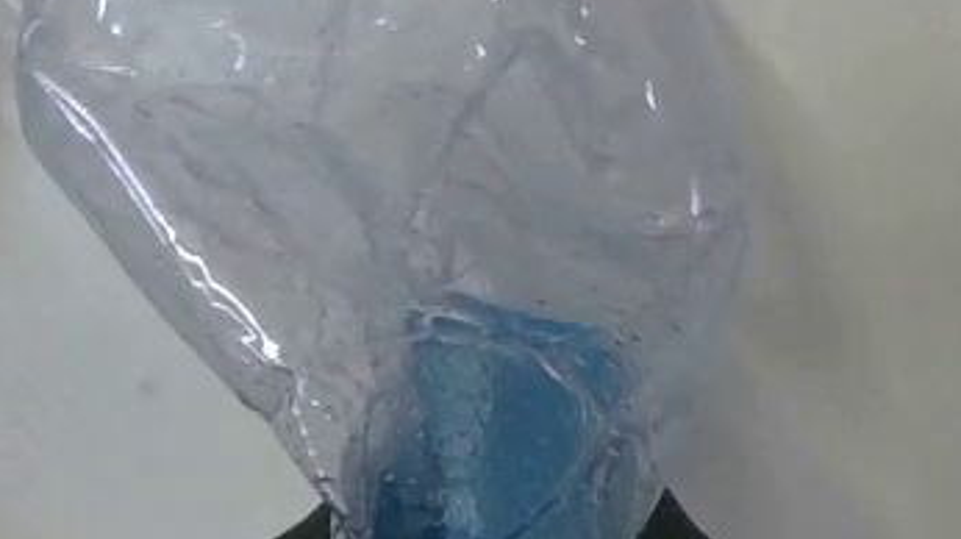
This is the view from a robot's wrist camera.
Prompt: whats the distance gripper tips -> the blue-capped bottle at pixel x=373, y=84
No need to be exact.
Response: 3 in.

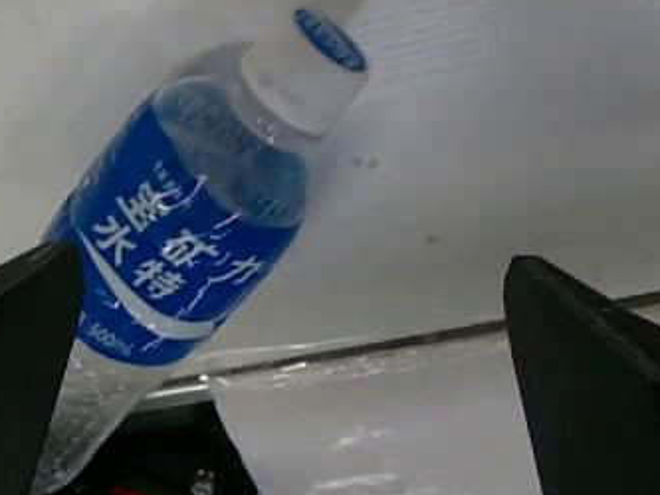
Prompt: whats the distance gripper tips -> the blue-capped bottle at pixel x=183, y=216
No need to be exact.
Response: 3 in.

